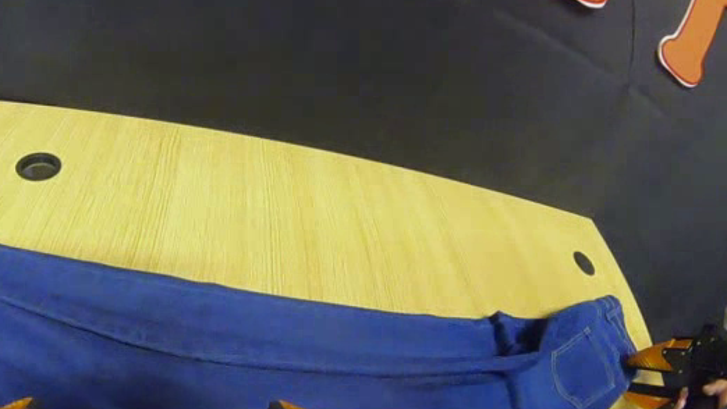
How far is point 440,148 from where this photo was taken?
0.67m

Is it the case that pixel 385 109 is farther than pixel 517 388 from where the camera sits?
Yes

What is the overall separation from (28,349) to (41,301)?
0.05 meters

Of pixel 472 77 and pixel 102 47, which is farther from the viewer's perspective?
pixel 472 77

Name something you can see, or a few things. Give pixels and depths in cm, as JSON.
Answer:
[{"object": "blue jeans", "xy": [215, 361], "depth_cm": 33.7}, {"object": "wooden table", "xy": [243, 219], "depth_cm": 49.9}]

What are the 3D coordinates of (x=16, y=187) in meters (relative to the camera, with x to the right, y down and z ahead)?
(-0.379, -0.028, 0.383)

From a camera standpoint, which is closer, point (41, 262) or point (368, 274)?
point (41, 262)

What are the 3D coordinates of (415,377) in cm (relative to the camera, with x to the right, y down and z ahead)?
(6.4, 18.1, 40.5)

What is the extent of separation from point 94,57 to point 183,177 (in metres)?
0.21

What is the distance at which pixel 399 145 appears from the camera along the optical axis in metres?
0.66

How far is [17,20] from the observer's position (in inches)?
15.04

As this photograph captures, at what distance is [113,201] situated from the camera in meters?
0.43

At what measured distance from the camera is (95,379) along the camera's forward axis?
0.880ft

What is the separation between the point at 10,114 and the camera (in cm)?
46.7

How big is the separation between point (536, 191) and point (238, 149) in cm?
55.0

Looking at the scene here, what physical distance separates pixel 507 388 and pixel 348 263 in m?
0.25

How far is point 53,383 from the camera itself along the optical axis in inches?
9.72

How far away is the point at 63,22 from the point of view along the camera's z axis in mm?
408
